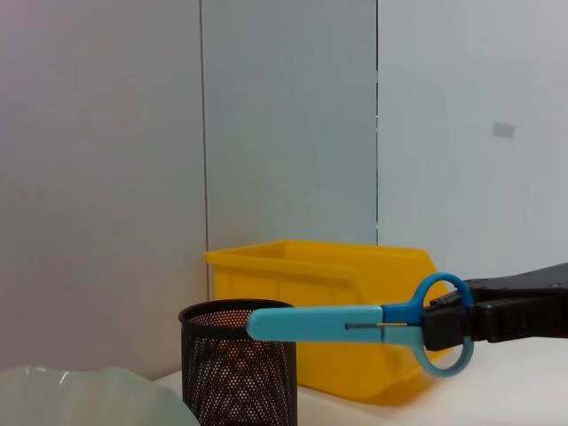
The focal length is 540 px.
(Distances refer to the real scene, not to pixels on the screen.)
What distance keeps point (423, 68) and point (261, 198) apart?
36.8 cm

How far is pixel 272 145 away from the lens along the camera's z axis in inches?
26.68

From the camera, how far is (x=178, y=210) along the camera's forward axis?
0.559 m

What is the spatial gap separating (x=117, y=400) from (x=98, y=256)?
15.2 cm

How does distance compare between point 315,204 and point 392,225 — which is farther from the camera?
point 392,225

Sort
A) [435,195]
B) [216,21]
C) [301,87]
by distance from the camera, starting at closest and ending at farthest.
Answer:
1. [216,21]
2. [301,87]
3. [435,195]

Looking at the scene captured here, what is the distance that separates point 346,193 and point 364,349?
0.401 meters

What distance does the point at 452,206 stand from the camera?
839mm

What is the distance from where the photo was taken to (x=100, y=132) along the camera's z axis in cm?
48.6

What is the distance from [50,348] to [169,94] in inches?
10.32

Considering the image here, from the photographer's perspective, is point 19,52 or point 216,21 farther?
point 216,21

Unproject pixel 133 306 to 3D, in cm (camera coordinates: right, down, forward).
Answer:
(-13.9, 8.7, 51.9)

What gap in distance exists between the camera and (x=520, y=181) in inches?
30.83

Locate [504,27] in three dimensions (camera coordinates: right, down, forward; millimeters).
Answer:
(321, -267, 776)

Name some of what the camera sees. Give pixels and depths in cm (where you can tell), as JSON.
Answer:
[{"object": "holder", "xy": [238, 364], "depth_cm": 33.8}, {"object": "scissors", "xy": [355, 324]}]

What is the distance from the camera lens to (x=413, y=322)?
0.908 feet

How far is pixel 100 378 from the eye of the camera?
392 millimetres

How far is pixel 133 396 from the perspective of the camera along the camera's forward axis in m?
0.377
